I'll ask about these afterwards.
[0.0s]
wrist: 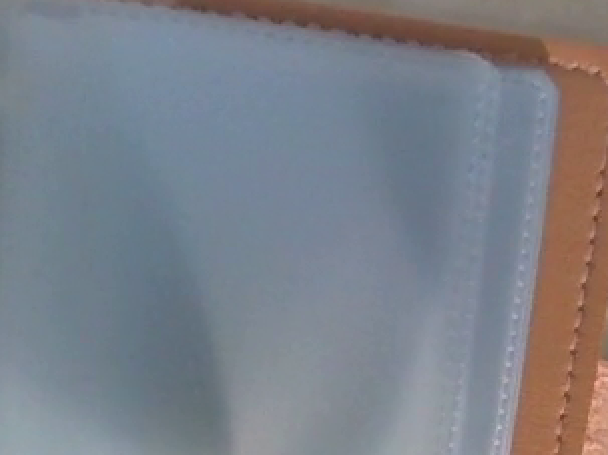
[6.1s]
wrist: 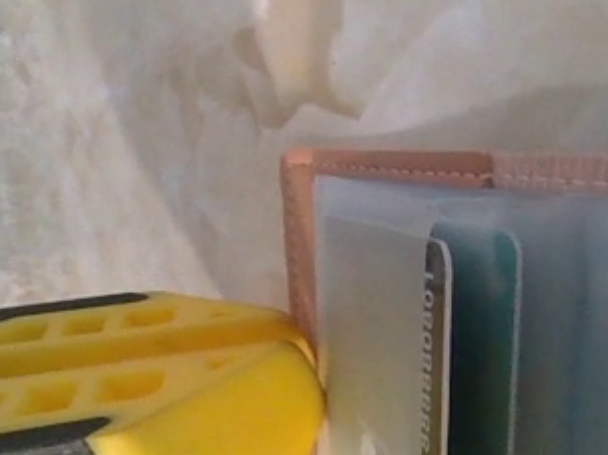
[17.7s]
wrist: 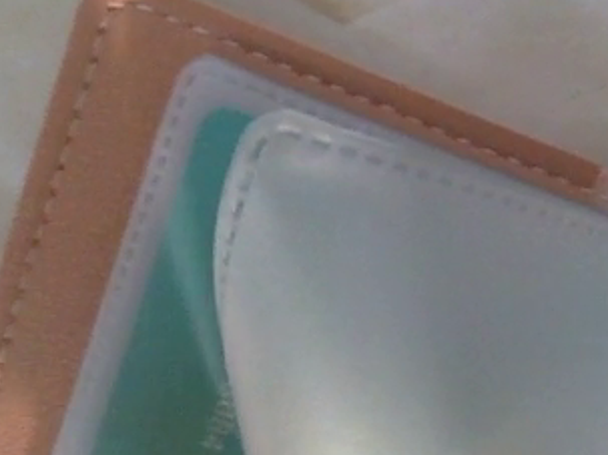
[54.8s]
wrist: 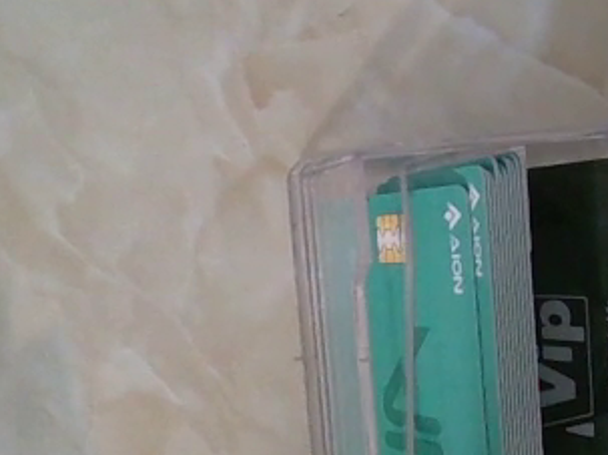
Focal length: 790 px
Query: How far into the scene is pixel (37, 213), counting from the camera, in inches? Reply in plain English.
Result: From the viewpoint of this photo, pixel (37, 213) is 8.5 inches away.
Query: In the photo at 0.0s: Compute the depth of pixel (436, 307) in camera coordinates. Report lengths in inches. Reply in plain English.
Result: Looking through the camera, pixel (436, 307) is about 3.8 inches away.
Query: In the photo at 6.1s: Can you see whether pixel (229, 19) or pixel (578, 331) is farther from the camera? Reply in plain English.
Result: Of the two, pixel (229, 19) and pixel (578, 331), the farther is pixel (229, 19).
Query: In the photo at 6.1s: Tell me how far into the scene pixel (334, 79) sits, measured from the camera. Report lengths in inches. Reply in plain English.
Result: The range from the camera to pixel (334, 79) is 5.4 inches.
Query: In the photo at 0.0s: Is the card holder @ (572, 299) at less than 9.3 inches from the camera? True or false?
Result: true
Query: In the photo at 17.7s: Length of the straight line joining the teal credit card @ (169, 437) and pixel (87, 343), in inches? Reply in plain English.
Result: The distance from the teal credit card @ (169, 437) to pixel (87, 343) is 0.6 inches.
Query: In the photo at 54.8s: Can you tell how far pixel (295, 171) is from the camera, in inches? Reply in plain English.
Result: The range from the camera to pixel (295, 171) is 8.2 inches.
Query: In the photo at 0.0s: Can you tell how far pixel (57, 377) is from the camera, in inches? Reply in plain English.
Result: The depth of pixel (57, 377) is 3.9 inches.
